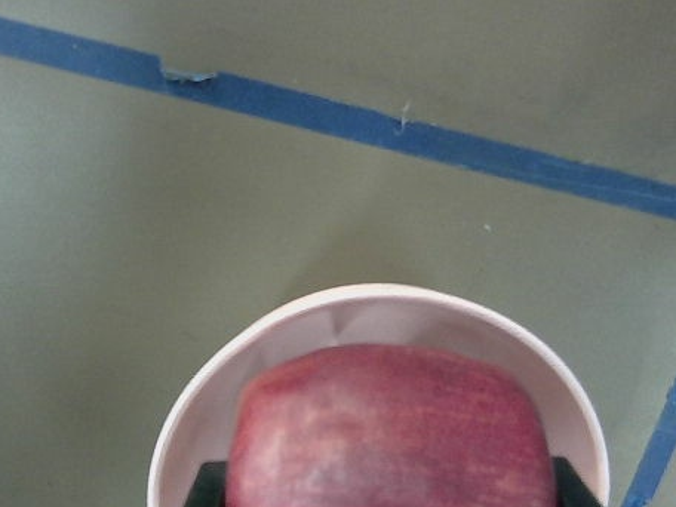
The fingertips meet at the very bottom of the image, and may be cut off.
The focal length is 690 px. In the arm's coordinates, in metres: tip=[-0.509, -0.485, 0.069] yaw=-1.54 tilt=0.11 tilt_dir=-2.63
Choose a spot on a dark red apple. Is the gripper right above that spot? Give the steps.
Dark red apple: pixel (389, 488)
Where the gripper would land: (382, 496)
Offset right in the picture ≈ -0.001 m
Offset up in the picture ≈ 0.019 m
Picture right, in the arm's axes = (cos(yaw), sin(yaw)) = (cos(-1.54), sin(-1.54)) = (0.031, -1.000)
Picture up, in the arm's axes = (-sin(yaw), cos(yaw)) = (1.000, 0.031)
Move = offset right * picture right + offset up * picture up = -0.001 * (0.031, -1.000) + 0.019 * (1.000, 0.031) = (0.019, 0.002) m
Target = tip + move = (-0.509, -0.485) + (0.019, 0.002) = (-0.490, -0.483) m
Length of the move = sqrt(0.019^2 + 0.002^2) = 0.019 m
Lined up (within 0.02 m)? 0.019 < 0.02, so yes
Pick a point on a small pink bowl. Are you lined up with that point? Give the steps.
Small pink bowl: pixel (439, 317)
Where the gripper would land: (382, 496)
Offset right in the picture ≈ 0.024 m
Offset up in the picture ≈ 0.024 m
Picture right, in the arm's axes = (cos(yaw), sin(yaw)) = (cos(-1.54), sin(-1.54)) = (0.031, -1.000)
Picture up, in the arm's axes = (-sin(yaw), cos(yaw)) = (1.000, 0.031)
Move = offset right * picture right + offset up * picture up = 0.024 * (0.031, -1.000) + 0.024 * (1.000, 0.031) = (0.025, -0.023) m
Target = tip + move = (-0.509, -0.485) + (0.025, -0.023) = (-0.484, -0.508) m
Length of the move = sqrt(0.025^2 + (-0.023)^2) = 0.034 m
Lined up (within 0.02 m)? 0.034 >= 0.02, so no
